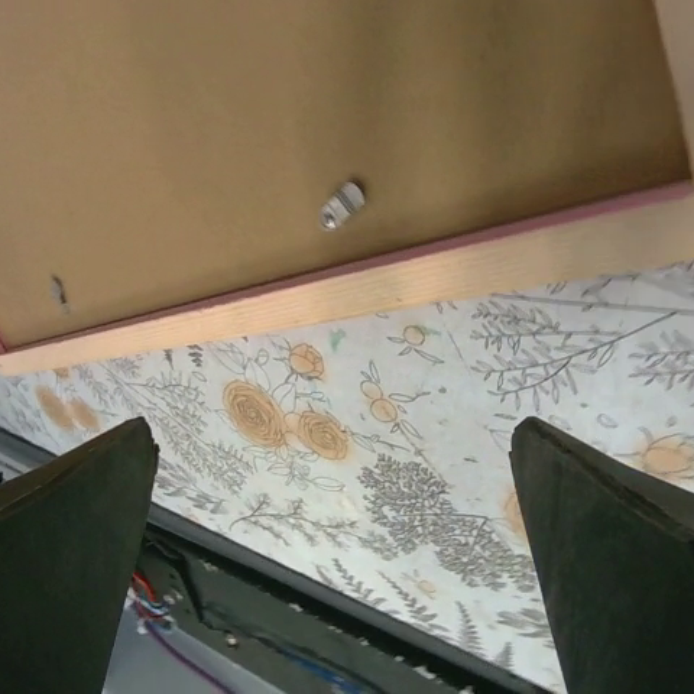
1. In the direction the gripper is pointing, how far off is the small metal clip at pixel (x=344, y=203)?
about 8.6 centimeters
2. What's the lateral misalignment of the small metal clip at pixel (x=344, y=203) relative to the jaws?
0.4 centimeters right
